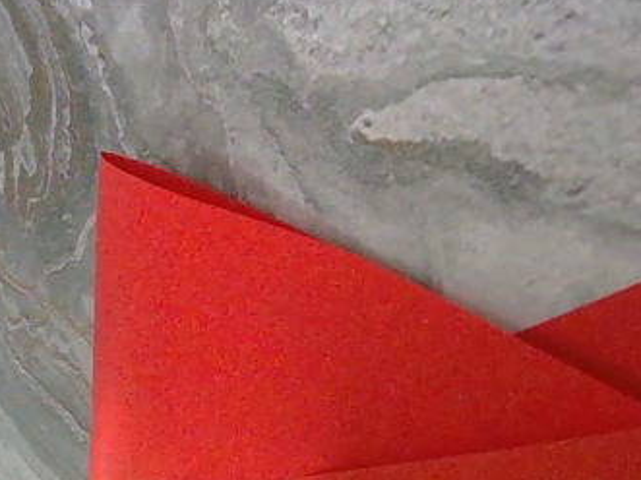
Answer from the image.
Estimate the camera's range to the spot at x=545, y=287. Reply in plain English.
The camera is 6.9 cm from the spot at x=545, y=287.
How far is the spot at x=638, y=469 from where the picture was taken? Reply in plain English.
About 6.3 cm.
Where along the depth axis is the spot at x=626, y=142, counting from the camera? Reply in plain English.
It's about 6.3 cm away.
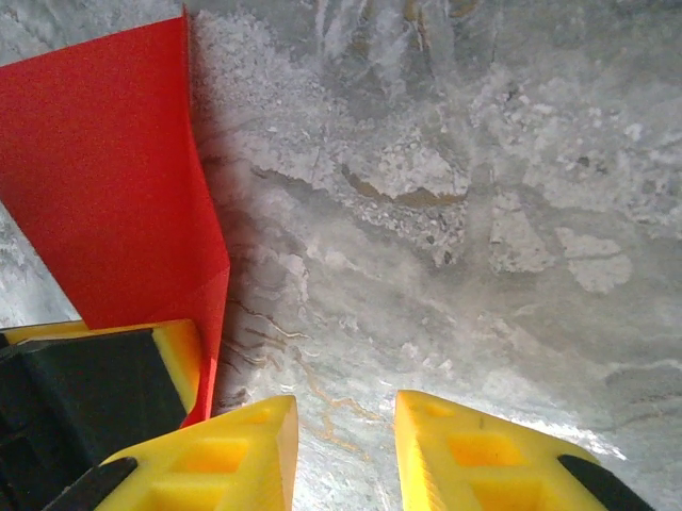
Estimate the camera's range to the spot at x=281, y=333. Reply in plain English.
The camera is 15.6 cm from the spot at x=281, y=333.
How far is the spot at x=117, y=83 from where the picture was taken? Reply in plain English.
About 16.5 cm.
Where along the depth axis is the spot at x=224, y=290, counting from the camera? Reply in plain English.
It's about 17.0 cm away.
